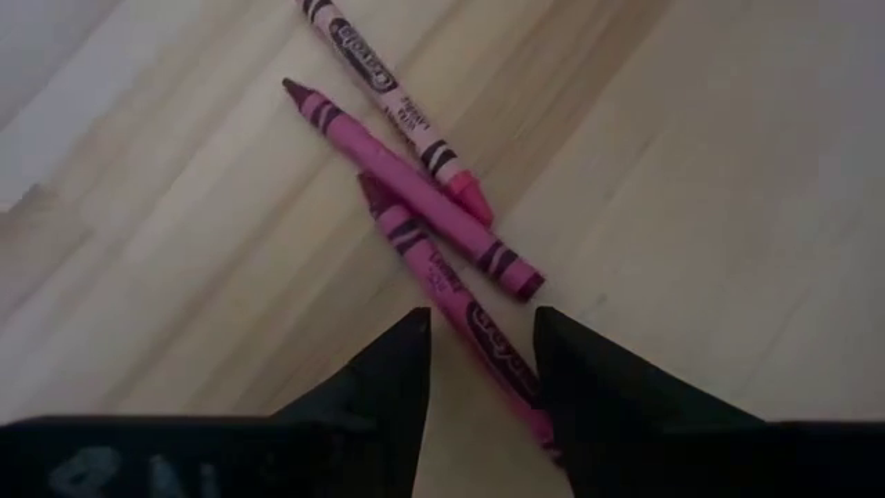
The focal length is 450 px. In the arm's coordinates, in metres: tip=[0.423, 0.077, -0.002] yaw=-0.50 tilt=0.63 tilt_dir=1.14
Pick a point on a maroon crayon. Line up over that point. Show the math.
Maroon crayon: at (495, 260)
Going straight down, the gripper lands at: (487, 331)
Offset right in the image ≈ 0.002 m
Offset up in the image ≈ 0.015 m
Image right, in the arm's axes = (cos(yaw), sin(yaw)) = (cos(-0.50), sin(-0.50)) = (0.878, -0.479)
Image up, in the arm's axes = (-sin(yaw), cos(yaw)) = (0.479, 0.878)
Move = offset right * image right + offset up * image up = 0.002 * (0.878, -0.479) + 0.015 * (0.479, 0.878) = (0.009, 0.012) m
Target = tip + move = (0.423, 0.077) + (0.009, 0.012) = (0.432, 0.089) m
Length of the move = sqrt(0.009^2 + 0.012^2) = 0.015 m
Already lined up (within 0.02 m)? 0.015 < 0.02, so yes
